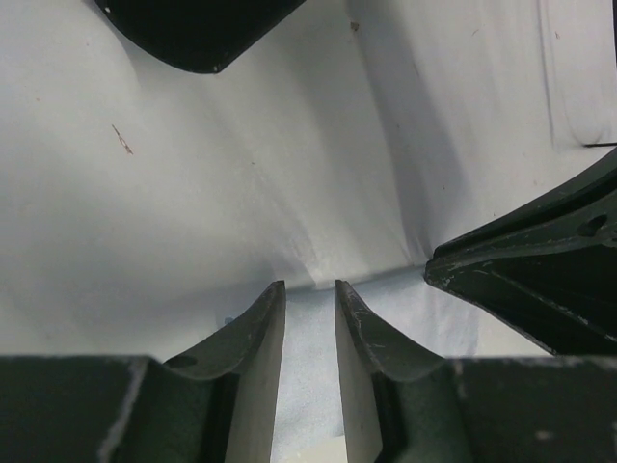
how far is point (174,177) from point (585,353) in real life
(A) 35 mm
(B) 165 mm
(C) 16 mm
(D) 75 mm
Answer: (B) 165 mm
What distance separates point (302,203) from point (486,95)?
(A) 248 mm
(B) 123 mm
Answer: (B) 123 mm
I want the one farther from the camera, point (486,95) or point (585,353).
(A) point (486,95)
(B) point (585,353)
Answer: (A) point (486,95)
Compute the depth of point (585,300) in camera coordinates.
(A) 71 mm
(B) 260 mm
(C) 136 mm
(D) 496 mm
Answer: (C) 136 mm
